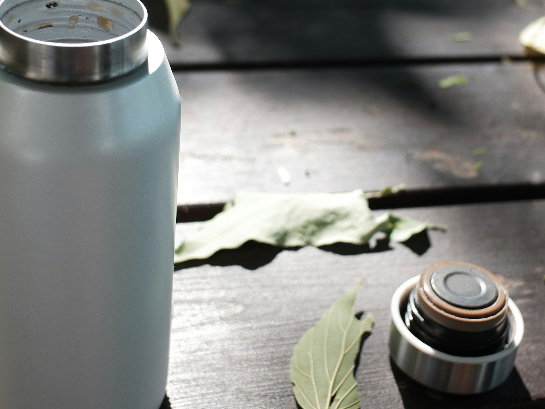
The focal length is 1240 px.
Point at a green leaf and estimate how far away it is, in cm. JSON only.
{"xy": [294, 223], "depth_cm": 51.4}
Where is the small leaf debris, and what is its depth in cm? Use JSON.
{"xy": [330, 361], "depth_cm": 45.1}
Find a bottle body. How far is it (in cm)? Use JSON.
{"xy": [70, 250], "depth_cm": 37.5}
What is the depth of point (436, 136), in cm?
59.2
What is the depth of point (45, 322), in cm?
38.6
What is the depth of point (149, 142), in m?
0.373
